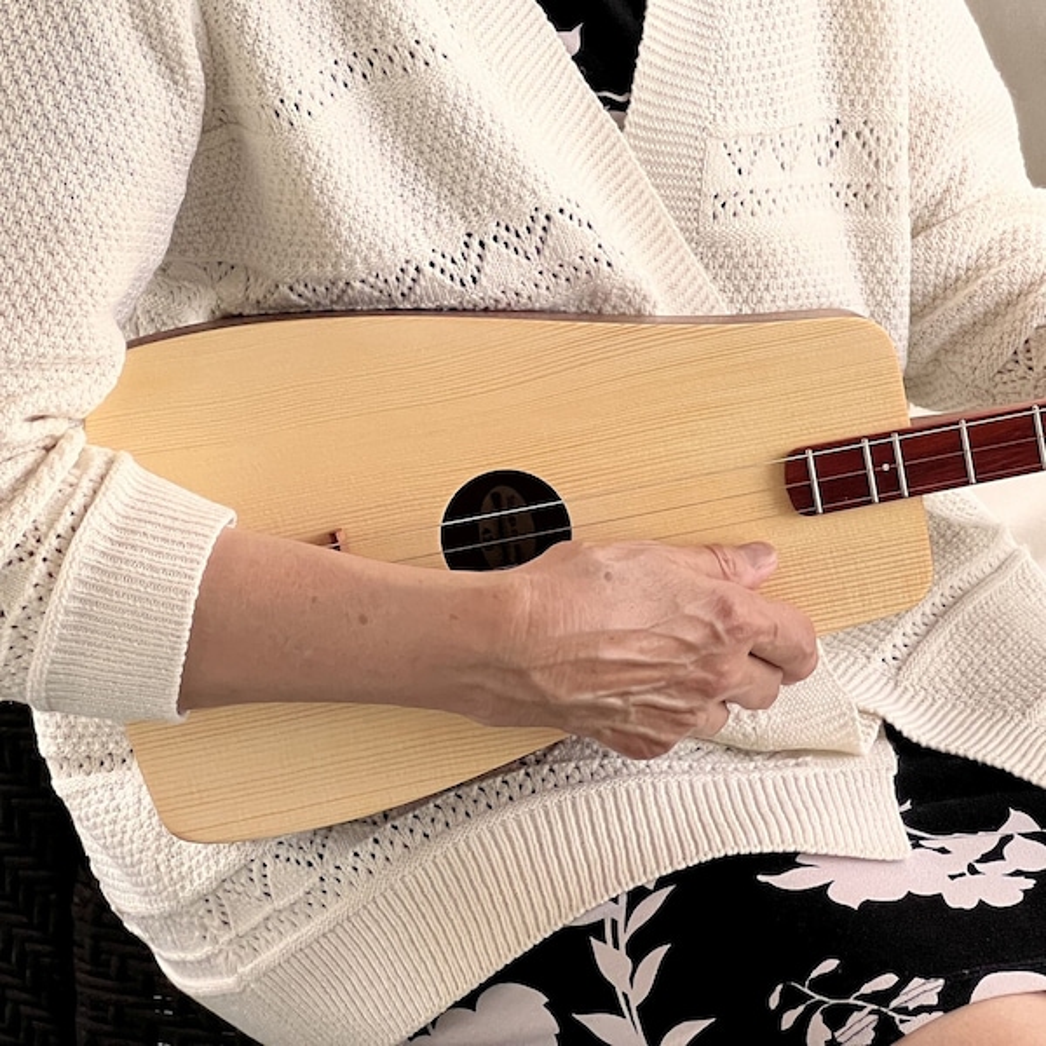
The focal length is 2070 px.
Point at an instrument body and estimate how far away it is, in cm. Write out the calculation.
Location: (492, 433)
Opposite edges: (129, 733), (896, 384)
Size in pixels = sqrt((896 - 129)^2 + (733 - 384)^2) = 843 px
Actual size: about 36.2 cm
Depth = focal length * actual size / size in pixels = 2070 * 36.2 / 843 = 88.9 cm
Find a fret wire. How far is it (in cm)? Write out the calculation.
Location: (870, 471)
Opposite edges: (865, 440), (876, 504)
Size in pixels = sqrt((876 - 865)^2 + (504 - 440)^2) = 65 px
Actual size: about 2.8 cm
Depth = focal length * actual size / size in pixels = 2070 * 2.8 / 65 = 89.2 cm
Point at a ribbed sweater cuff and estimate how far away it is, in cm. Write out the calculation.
Location: (126, 602)
Opposite edges: (84, 713), (164, 480)
Size in pixels = sqrt((164 - 84)^2 + (713 - 480)^2) = 246 px
Actual size: about 9.5 cm
Depth = focal length * actual size / size in pixels = 2070 * 9.5 / 246 = 79.9 cm
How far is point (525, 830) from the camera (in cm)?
87.5
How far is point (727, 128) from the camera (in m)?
0.942
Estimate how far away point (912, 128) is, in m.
0.981
